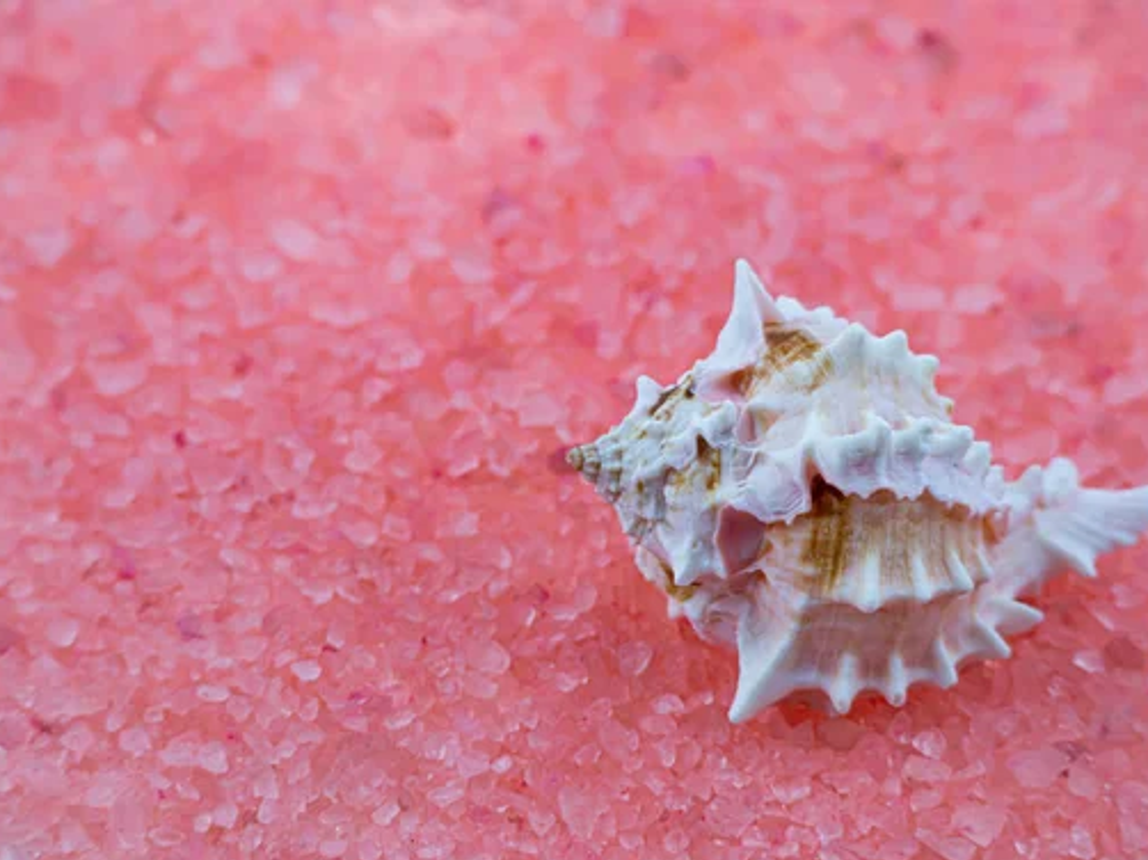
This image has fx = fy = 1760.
width (the seashell)	45 millimetres.
